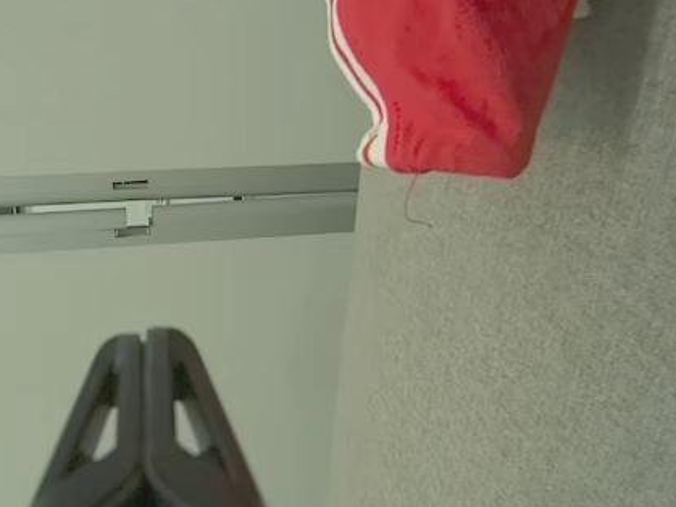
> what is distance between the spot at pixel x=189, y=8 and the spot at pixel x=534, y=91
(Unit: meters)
0.351 meters
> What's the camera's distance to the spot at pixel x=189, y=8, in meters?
0.500 meters
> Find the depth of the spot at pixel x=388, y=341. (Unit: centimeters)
35.5 centimeters
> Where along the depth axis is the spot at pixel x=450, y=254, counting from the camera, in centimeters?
28.6 centimeters
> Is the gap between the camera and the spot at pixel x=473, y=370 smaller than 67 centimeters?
yes
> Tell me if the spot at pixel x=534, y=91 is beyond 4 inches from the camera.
yes
